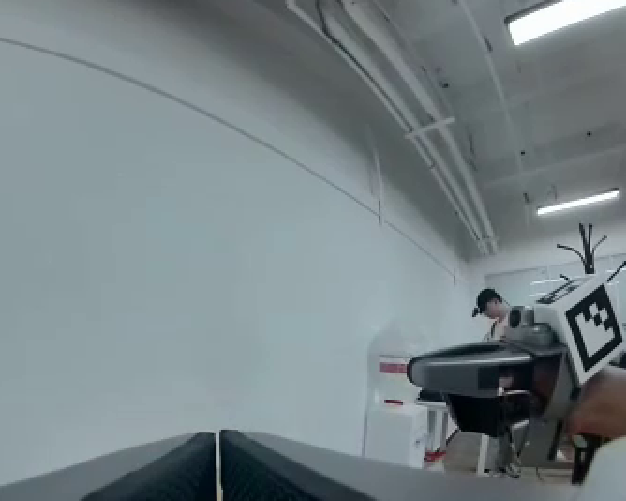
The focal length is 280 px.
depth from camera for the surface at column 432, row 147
239.3cm
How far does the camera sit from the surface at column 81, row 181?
64.8cm
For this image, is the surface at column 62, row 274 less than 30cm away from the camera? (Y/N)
N
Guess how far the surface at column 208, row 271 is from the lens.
94.2cm
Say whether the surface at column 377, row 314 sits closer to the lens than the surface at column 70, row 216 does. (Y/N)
N
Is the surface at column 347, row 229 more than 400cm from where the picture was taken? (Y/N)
N
